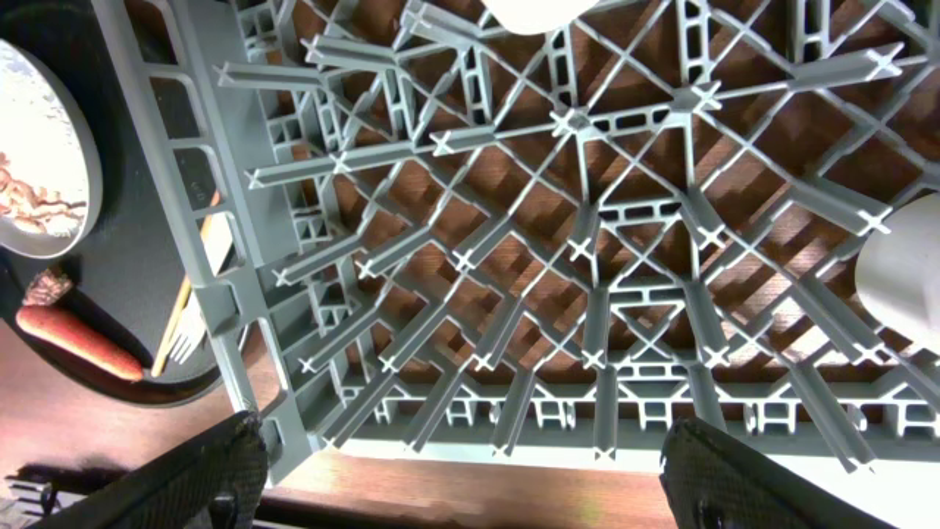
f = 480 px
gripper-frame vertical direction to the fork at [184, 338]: down
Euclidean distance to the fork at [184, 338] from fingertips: 16.4 inches
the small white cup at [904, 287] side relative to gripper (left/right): right
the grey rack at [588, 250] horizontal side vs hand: right
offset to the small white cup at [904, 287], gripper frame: right: 7.4 inches, down: 0.9 inches, forward: 4.4 inches
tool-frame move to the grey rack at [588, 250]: right: 2.3 inches, down: 0.8 inches, forward: 5.7 inches
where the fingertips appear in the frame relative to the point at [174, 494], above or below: above
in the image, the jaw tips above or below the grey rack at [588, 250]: below
